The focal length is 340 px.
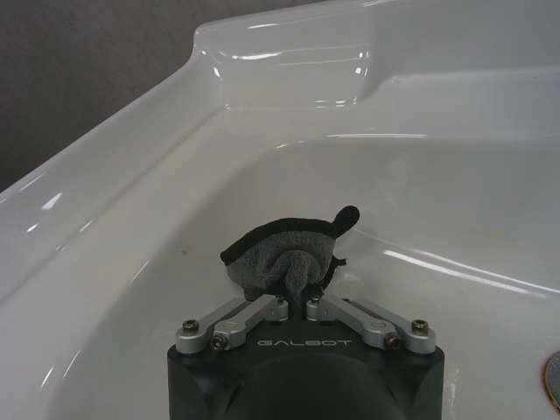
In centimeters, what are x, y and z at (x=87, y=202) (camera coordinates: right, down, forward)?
(-16.7, -0.9, 30.1)

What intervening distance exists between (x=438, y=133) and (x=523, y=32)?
0.303ft

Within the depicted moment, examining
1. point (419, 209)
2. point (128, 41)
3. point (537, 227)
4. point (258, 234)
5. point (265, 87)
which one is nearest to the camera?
point (258, 234)

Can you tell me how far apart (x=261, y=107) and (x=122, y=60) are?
26.5 cm

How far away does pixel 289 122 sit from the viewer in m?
0.32

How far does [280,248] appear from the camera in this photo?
20.2cm

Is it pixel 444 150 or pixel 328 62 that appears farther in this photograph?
pixel 328 62

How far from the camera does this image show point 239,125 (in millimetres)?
352

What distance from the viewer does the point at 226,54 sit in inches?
13.90

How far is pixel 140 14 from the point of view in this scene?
41.3cm

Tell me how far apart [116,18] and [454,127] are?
0.42 metres

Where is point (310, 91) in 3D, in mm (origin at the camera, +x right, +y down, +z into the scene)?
(33, -114, 319)

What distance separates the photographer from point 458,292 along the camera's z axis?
264mm

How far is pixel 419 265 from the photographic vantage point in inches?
10.98

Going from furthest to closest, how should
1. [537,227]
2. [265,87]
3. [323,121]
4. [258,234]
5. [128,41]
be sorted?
[128,41]
[265,87]
[323,121]
[537,227]
[258,234]

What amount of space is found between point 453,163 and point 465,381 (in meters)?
0.15

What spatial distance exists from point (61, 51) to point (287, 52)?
1.298 feet

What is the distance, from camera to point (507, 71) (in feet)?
0.86

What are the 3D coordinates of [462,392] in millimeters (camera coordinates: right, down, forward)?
(129, 123, 229)

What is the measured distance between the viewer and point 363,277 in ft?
0.97

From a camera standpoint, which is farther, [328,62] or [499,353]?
[328,62]

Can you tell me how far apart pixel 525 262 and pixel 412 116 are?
137 millimetres

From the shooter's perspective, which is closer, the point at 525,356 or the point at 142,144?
the point at 525,356
